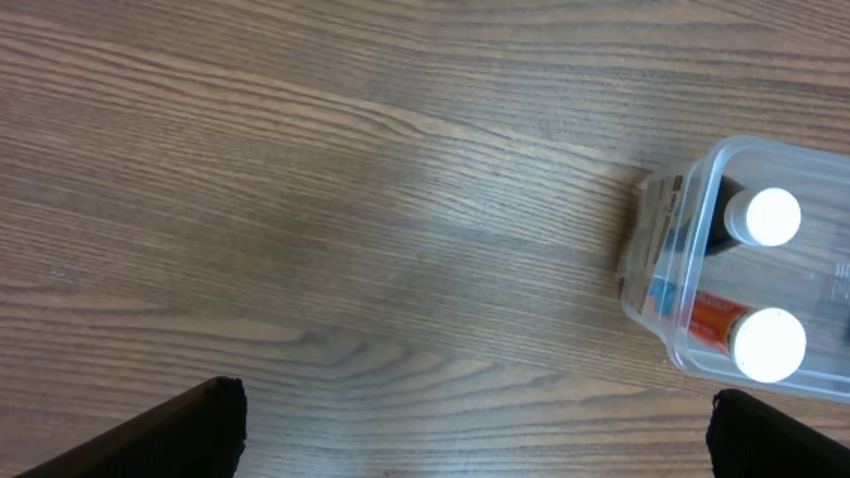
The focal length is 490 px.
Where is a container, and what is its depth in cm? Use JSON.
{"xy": [805, 276], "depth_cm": 37.3}
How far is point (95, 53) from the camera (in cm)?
30.3
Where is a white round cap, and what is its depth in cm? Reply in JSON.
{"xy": [768, 336], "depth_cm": 21.8}
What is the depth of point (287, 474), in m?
0.333
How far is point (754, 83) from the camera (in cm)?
36.0
